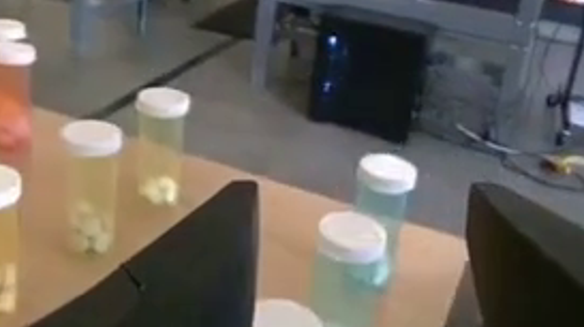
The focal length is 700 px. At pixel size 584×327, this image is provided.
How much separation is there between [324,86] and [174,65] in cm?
87.3

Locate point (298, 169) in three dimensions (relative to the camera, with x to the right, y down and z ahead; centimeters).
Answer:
(2.5, 1.8, 263.0)

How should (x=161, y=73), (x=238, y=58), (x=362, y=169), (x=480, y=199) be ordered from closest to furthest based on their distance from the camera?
(x=480, y=199)
(x=362, y=169)
(x=161, y=73)
(x=238, y=58)

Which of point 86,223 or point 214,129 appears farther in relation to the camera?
point 214,129

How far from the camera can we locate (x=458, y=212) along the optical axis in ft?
8.24

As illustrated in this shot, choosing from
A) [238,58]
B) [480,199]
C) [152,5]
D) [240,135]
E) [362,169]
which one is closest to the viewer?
[480,199]

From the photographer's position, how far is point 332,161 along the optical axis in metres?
2.74

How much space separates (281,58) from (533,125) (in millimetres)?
1355

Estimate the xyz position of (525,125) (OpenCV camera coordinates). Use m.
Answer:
(1.128, -0.191, 3.317)

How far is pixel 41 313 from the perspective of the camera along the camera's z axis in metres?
0.30

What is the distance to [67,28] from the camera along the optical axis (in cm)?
384.2

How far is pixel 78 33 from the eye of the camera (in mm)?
3543

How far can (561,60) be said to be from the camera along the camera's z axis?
389.4cm

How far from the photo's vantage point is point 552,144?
3143 millimetres

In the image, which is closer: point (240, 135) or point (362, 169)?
point (362, 169)

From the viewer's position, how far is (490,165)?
289.2cm

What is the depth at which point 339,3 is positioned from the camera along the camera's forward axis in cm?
312.2

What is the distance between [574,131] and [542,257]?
11.019ft

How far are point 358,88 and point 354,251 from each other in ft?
9.33

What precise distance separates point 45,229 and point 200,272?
299 mm

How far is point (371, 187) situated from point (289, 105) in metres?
2.89

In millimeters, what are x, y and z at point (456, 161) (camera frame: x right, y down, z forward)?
(691, -15, 2897)

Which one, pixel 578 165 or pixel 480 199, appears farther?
pixel 578 165
